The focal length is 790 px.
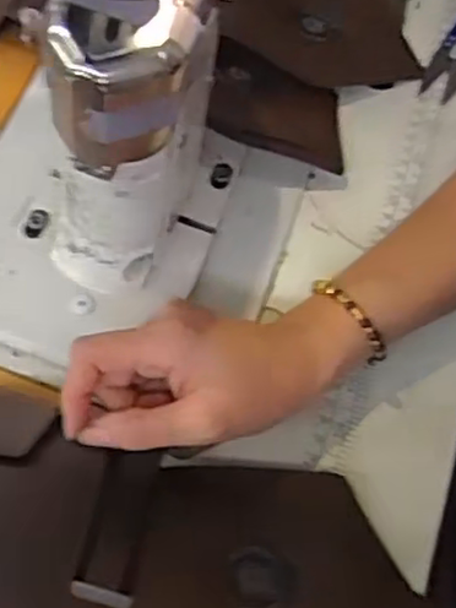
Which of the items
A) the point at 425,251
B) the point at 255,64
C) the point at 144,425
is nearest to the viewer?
the point at 144,425

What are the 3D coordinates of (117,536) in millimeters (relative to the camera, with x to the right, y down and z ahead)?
(-51, 106, 362)

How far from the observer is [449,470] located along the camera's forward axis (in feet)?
1.32

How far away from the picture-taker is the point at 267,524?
38.0cm

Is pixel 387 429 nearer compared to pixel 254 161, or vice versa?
pixel 387 429

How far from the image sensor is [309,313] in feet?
1.31

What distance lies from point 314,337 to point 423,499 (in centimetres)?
9.5

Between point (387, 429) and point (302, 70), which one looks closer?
point (387, 429)

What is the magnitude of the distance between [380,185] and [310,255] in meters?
0.06

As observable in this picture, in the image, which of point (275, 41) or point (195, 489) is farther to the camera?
point (275, 41)

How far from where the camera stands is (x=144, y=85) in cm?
28.1

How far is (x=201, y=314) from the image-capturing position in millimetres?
371

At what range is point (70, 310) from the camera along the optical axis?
41.2cm

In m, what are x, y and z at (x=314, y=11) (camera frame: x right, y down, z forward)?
(0.055, -0.187, 0.504)

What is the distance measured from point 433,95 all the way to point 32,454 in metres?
0.32

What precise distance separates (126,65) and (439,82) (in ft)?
0.93

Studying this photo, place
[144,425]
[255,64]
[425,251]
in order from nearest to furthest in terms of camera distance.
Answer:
[144,425] < [425,251] < [255,64]

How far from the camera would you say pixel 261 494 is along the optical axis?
1.260 ft

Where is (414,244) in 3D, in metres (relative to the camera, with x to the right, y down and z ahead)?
(0.094, -0.030, 0.408)

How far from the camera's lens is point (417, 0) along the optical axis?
1.733ft

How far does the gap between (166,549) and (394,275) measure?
17.3cm

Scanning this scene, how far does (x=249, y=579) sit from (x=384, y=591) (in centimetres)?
6.2

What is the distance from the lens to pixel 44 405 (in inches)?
14.60
